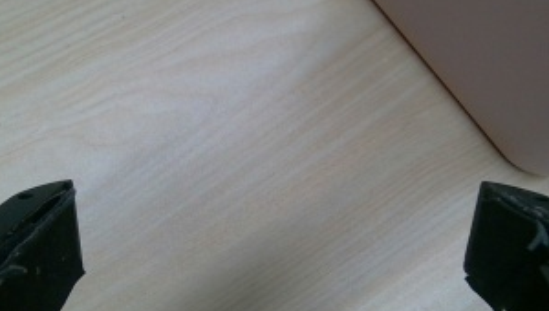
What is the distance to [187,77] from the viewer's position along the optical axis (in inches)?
7.04

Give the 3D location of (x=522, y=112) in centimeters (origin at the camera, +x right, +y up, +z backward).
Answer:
(9.2, 1.6, -15.8)

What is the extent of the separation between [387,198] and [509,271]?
0.290 ft

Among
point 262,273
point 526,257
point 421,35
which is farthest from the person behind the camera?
point 421,35

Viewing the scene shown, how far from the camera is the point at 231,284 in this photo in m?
0.152

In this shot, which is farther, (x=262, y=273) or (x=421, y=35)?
(x=421, y=35)

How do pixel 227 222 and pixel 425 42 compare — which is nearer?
pixel 227 222

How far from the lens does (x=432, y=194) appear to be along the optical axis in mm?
173

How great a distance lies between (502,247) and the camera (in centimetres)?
8.5

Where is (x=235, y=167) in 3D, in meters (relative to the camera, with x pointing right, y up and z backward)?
(-0.017, -0.005, -0.168)

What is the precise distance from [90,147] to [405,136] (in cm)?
13.7

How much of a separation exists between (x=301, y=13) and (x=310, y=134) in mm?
62

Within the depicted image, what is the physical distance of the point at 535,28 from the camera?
0.138 m

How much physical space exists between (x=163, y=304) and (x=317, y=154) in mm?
88

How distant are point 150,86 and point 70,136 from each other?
4.1cm

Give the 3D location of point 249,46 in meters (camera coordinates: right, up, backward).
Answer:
(-0.012, 0.050, -0.187)

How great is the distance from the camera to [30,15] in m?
0.181

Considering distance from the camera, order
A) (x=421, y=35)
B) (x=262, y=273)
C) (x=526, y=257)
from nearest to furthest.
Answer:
1. (x=526, y=257)
2. (x=262, y=273)
3. (x=421, y=35)

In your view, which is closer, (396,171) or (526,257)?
(526,257)

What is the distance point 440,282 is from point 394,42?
109 millimetres

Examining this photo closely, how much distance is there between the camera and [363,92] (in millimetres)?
185

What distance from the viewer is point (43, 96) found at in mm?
169

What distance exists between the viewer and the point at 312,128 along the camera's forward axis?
0.177 meters
